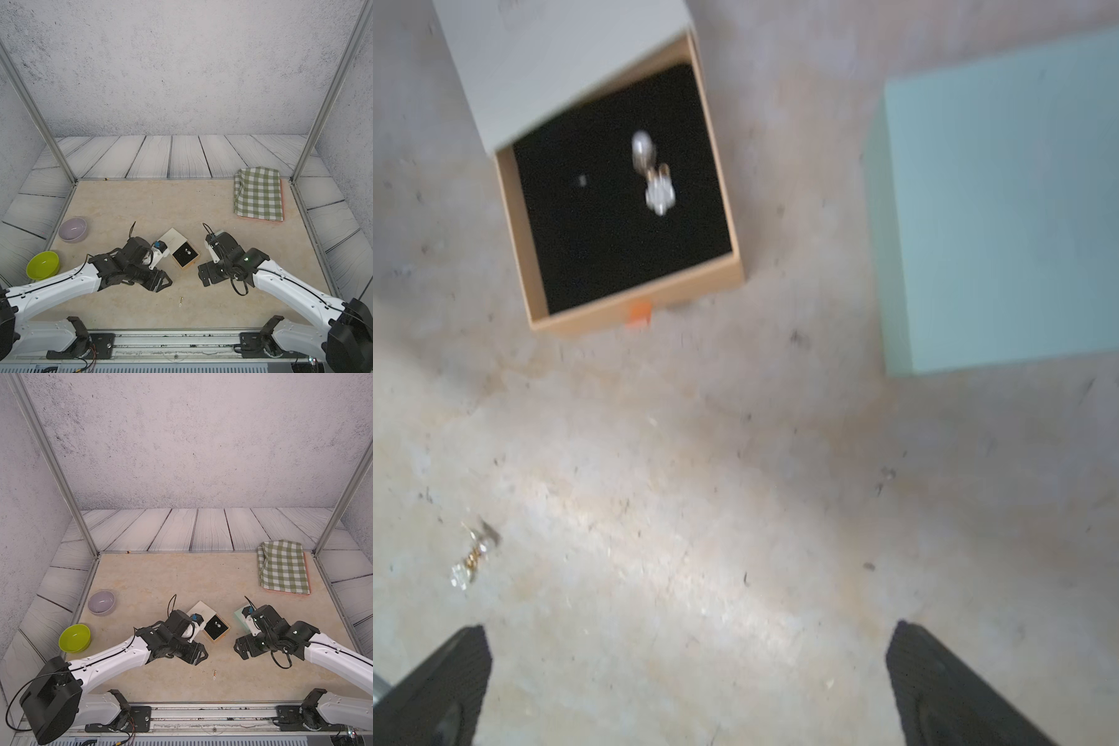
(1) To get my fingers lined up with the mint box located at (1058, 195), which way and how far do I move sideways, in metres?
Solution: right by 0.113
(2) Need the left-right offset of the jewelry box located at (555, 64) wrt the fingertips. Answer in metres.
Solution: left by 0.055
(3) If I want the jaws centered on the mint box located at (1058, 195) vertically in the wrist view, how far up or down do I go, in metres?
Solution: up by 0.082
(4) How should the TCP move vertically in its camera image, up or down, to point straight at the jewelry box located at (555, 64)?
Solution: up
